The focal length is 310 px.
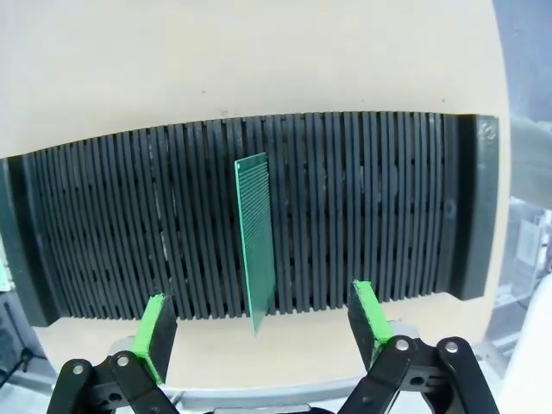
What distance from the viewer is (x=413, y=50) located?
0.816 ft

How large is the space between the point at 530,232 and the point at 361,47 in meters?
1.539

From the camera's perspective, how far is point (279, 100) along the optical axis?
0.256 m

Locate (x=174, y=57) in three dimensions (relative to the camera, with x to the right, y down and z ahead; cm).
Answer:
(-8.9, -13.7, 24.2)

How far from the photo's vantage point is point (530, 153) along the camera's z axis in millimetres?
1123

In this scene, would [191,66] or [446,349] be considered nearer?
[446,349]

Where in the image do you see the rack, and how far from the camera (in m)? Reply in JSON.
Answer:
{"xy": [371, 207], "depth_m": 0.260}

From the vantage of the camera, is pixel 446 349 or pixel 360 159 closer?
pixel 446 349

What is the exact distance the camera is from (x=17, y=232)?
22.7 cm

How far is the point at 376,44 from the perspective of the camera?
0.247m

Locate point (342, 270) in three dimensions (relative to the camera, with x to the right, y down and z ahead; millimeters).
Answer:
(60, 51, 273)

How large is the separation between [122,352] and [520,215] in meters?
1.630

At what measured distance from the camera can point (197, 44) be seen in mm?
241

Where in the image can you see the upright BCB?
[255,233]

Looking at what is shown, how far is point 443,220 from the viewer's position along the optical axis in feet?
0.870

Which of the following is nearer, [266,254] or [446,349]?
[446,349]

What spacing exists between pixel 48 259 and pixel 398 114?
357 mm

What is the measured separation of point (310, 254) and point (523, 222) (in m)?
1.481

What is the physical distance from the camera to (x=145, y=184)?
0.248 metres
